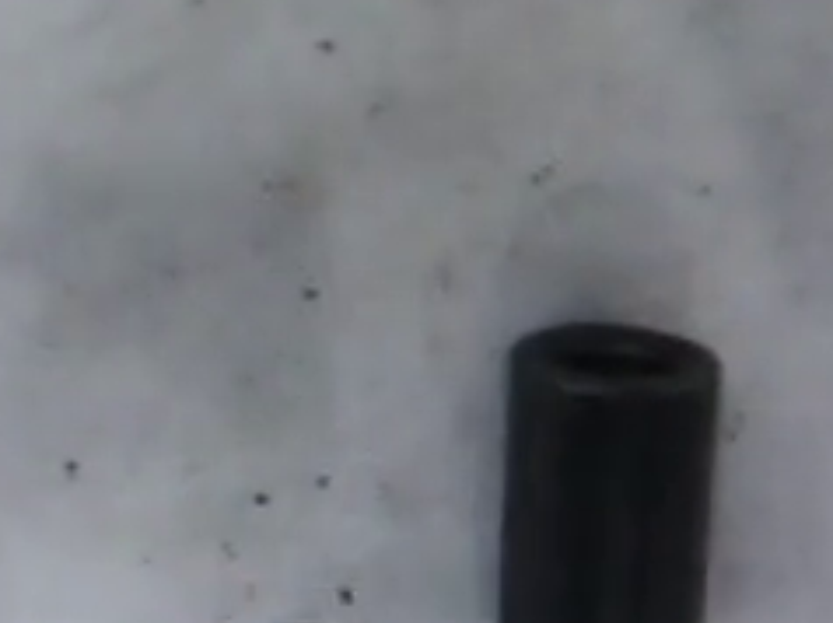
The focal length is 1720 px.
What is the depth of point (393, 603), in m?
0.16
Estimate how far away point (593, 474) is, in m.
0.14
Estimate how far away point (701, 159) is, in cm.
15.1
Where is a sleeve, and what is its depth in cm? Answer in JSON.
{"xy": [600, 547], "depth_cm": 14.2}
